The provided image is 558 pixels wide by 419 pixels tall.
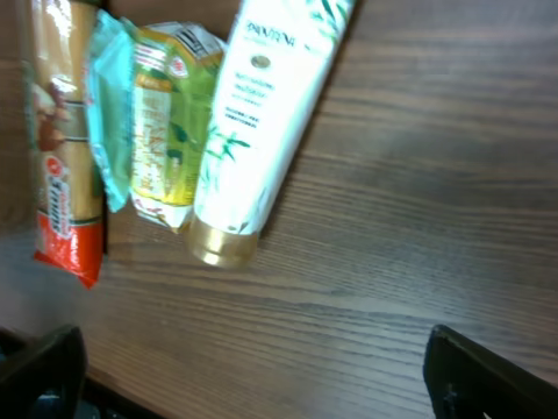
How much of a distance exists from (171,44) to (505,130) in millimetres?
193

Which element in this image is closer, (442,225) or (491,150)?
(491,150)

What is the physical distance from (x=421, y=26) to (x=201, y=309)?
267 millimetres

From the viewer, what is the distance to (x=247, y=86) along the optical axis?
0.720 ft

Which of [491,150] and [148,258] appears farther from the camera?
[148,258]

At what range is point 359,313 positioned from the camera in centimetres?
26.6

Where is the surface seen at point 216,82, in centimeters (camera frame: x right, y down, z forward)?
(-4.1, -8.3, 24.2)

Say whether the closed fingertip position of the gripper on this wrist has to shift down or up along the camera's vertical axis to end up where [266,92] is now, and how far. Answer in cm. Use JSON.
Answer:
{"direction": "up", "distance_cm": 10.1}

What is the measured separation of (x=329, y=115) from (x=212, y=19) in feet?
0.349

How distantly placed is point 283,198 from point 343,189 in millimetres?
45

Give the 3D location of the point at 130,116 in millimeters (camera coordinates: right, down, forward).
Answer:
(-105, -65, 259)

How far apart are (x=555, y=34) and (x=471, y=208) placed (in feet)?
0.300

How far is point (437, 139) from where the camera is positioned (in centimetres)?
21.7

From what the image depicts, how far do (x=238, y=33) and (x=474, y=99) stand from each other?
0.135 m

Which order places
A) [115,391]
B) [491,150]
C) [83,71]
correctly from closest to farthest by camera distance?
[491,150] → [83,71] → [115,391]

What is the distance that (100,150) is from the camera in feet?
0.875

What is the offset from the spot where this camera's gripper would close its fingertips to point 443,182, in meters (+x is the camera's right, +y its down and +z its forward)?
(0.100, -0.050, 0.127)

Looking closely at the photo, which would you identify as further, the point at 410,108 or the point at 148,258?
the point at 148,258

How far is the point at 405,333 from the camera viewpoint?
0.256 metres

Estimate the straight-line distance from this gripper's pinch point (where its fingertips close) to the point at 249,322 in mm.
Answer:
225

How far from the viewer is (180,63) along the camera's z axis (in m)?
0.230

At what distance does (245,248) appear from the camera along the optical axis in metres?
0.251

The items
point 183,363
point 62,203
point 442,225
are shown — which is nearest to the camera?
point 442,225

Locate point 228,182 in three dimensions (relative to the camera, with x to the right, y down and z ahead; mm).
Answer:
(-31, -17, 230)

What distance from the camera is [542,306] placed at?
0.713 ft

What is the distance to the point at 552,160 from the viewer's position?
0.649ft

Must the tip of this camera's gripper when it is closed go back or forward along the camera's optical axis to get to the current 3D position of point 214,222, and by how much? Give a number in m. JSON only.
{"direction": "forward", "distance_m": 0.144}
